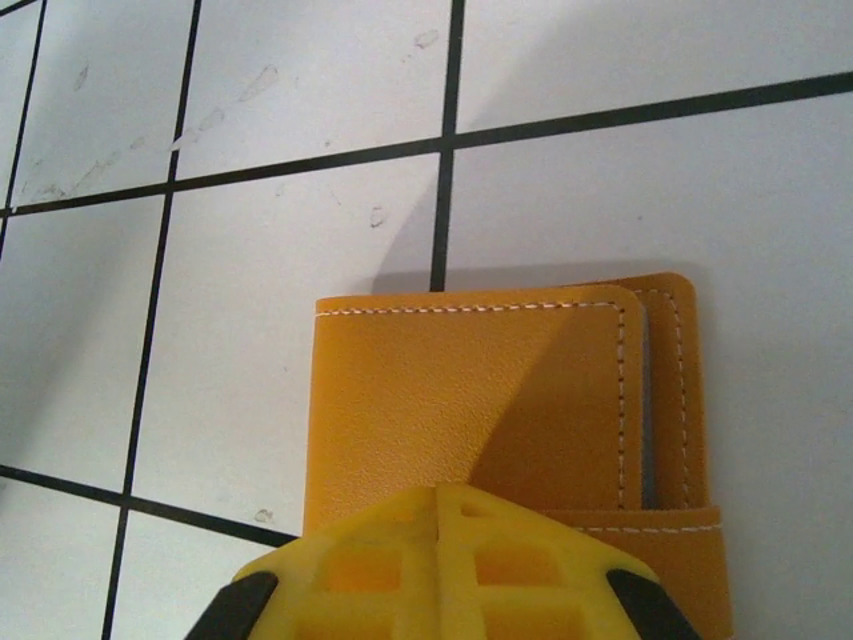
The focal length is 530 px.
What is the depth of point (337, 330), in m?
0.11
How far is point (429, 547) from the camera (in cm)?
7.0
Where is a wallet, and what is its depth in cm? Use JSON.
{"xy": [552, 400], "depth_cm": 8.7}
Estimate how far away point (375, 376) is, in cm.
10.4
